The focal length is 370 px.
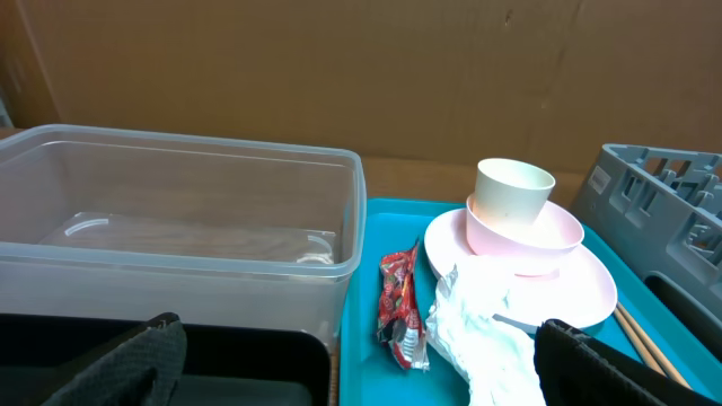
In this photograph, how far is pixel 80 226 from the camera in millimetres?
379

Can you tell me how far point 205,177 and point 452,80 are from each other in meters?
0.38

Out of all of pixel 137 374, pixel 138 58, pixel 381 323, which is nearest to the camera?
pixel 137 374

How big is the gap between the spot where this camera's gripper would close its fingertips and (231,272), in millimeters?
142

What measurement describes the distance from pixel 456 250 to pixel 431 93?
28.1 centimetres

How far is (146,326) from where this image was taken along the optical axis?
0.08 meters

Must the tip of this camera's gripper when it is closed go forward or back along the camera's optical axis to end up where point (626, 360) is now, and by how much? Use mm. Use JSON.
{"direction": "back", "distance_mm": 25}

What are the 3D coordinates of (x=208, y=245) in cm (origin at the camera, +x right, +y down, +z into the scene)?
(-15.8, 4.2, 37.5)

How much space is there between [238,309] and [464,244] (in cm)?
24.6

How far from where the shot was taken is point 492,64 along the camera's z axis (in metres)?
0.54

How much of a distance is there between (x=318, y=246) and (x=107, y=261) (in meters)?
0.20

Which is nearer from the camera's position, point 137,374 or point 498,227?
point 137,374

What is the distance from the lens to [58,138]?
1.111 feet

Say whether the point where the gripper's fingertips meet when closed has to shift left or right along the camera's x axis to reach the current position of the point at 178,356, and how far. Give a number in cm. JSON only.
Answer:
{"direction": "left", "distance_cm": 4.6}

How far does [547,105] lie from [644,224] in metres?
0.26

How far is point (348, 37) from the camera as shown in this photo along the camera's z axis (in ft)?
1.68

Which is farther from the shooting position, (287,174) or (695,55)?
(695,55)

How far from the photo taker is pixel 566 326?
0.283 ft

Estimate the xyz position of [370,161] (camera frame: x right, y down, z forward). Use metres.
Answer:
(0.014, -0.068, 0.591)

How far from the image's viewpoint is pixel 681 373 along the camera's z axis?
11.42 inches

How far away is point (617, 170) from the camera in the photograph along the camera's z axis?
0.43m

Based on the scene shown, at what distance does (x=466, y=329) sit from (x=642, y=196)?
0.28 meters

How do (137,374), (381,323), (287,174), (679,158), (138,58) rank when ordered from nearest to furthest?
(137,374)
(381,323)
(287,174)
(679,158)
(138,58)

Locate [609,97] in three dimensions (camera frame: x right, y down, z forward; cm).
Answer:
(39.0, -16.8, 57.1)

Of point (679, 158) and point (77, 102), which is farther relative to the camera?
point (77, 102)

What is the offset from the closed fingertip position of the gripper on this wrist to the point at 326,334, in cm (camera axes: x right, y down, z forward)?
(-2.5, 6.0, 16.9)

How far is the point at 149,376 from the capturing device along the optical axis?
3.15 inches
